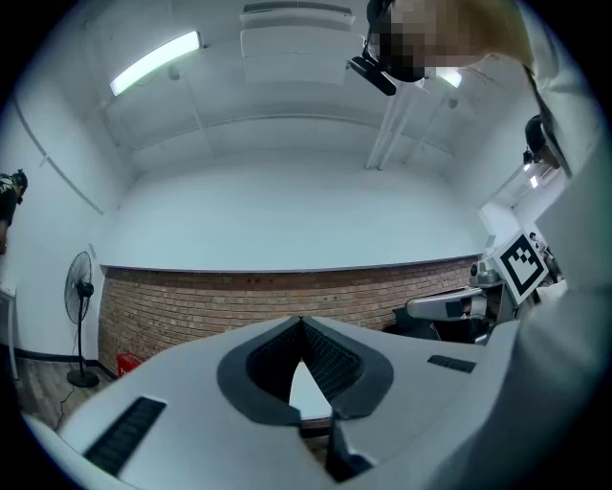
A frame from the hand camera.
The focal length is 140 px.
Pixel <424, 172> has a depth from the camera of 2.13 m.
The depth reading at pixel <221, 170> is 1.65 m.
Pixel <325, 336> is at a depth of 0.08 m.
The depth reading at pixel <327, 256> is 1.25 m.
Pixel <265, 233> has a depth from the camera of 1.29 m.
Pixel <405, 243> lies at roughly 1.38 m from the camera.
